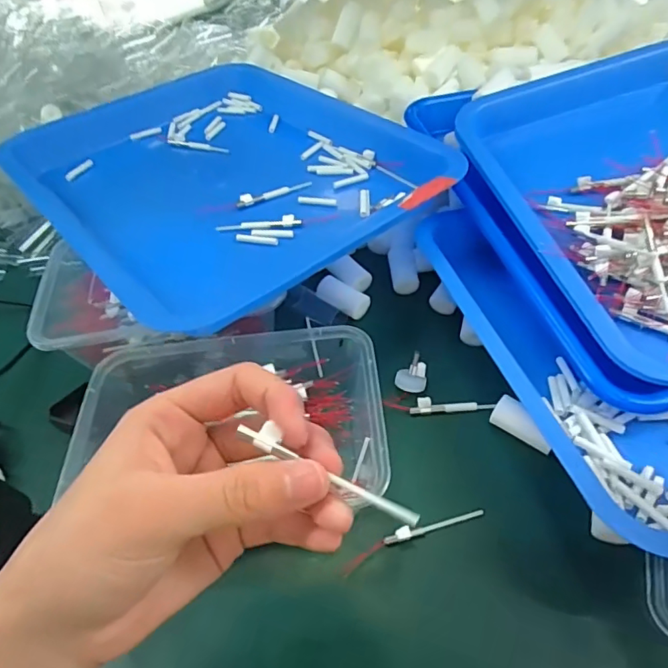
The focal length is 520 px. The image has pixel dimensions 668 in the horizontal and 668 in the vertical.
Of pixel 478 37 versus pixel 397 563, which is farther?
pixel 478 37

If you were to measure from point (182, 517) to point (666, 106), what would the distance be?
1.553ft

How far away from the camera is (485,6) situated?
0.51 metres

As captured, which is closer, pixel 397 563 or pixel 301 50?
pixel 397 563

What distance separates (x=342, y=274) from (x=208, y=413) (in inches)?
9.80

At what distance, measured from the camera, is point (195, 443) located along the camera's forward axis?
0.19 metres

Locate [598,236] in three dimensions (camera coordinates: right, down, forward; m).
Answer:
(0.172, -0.063, 0.336)

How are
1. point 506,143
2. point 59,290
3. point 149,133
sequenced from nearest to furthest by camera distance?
point 59,290
point 506,143
point 149,133

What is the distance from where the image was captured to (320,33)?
21.23 inches

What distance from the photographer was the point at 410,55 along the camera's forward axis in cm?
52.6

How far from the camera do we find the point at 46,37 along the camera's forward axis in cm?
62.7

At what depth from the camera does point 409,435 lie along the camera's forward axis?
338 millimetres

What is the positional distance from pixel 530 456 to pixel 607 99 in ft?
1.02

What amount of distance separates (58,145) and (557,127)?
43.2cm

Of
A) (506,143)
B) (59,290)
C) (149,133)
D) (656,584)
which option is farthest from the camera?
(149,133)

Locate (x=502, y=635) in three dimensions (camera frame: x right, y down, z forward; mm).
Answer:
(91, 164, 276)

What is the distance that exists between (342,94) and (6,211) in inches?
13.75

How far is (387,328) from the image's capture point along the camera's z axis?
1.313ft

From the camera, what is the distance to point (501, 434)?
326 millimetres

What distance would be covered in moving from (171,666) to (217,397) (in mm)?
171

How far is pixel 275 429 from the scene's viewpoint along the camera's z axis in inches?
6.77

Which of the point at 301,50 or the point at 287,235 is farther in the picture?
the point at 301,50

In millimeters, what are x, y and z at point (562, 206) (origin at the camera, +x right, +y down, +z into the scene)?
(165, -92, 375)
